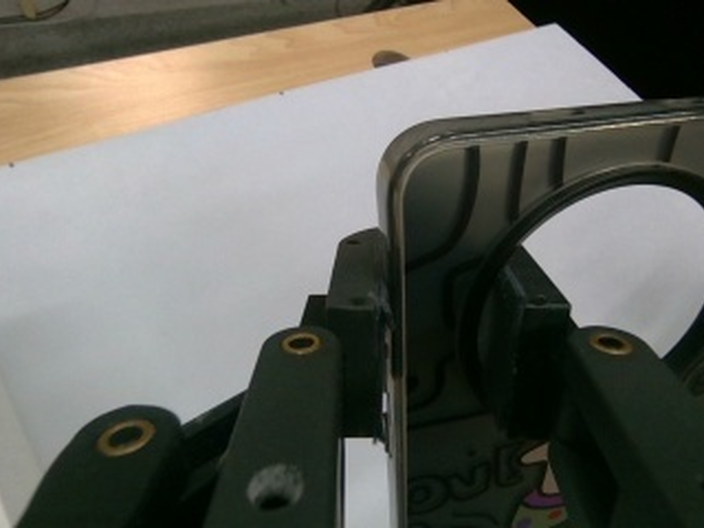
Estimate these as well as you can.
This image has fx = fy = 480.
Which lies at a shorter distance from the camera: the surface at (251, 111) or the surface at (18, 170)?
The surface at (18, 170)

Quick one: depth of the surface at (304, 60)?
About 47.0 cm

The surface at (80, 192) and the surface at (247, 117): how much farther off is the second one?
About 6.7 cm

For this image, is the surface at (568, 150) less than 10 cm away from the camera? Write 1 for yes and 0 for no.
1

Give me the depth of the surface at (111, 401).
About 25.8 cm

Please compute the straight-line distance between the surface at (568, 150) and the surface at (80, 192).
About 32.5 cm

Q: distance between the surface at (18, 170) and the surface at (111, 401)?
About 17.0 cm

